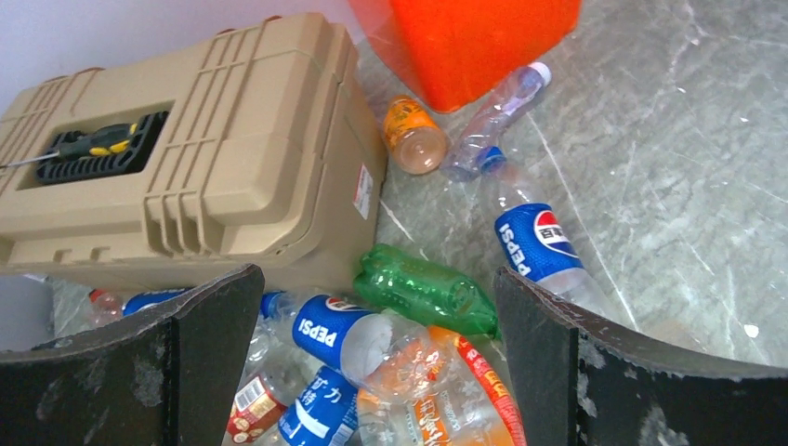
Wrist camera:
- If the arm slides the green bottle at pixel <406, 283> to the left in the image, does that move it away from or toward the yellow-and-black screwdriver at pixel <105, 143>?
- Toward.
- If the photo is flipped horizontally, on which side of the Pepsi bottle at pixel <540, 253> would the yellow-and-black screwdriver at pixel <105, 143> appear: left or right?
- Right.
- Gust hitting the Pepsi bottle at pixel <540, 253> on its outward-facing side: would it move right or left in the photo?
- Left.
